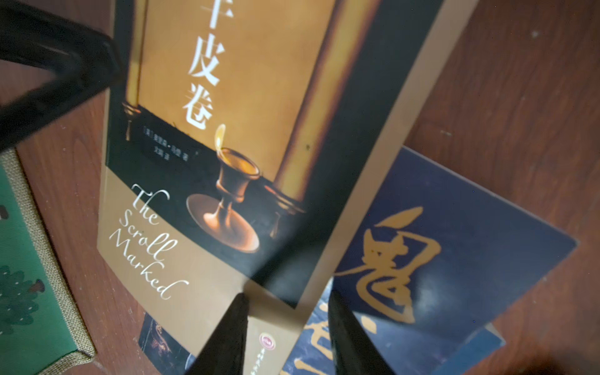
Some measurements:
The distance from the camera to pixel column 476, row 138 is 85 mm.
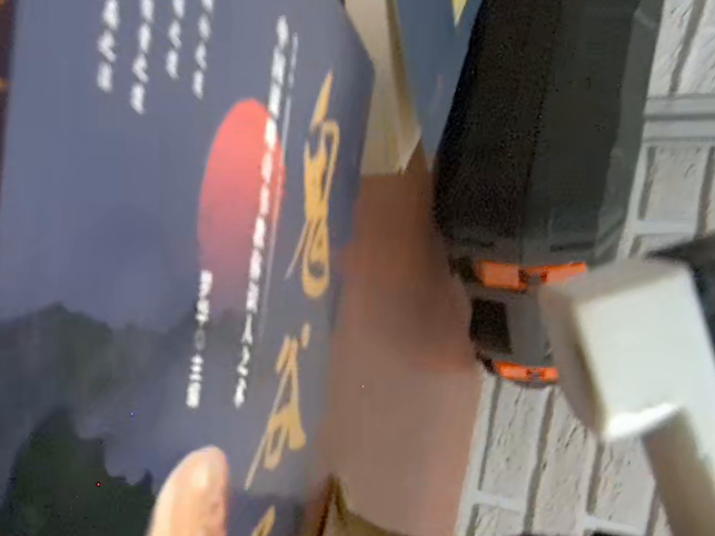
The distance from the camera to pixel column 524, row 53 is 414 mm.
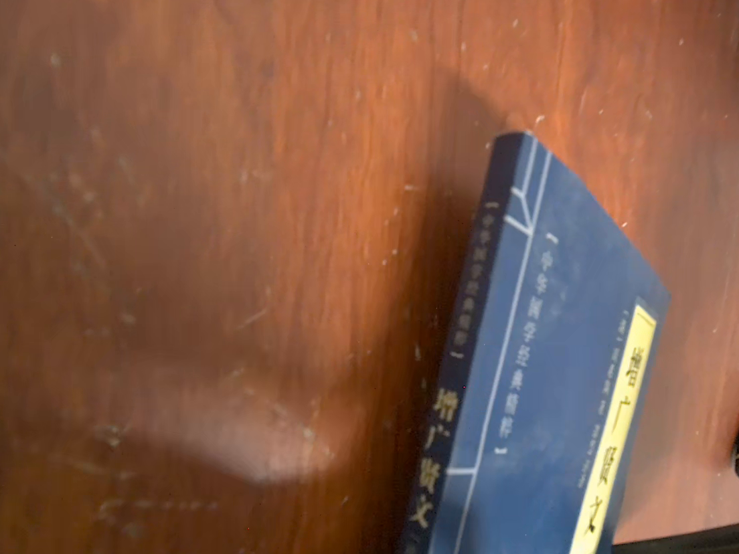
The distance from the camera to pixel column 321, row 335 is 92 mm.
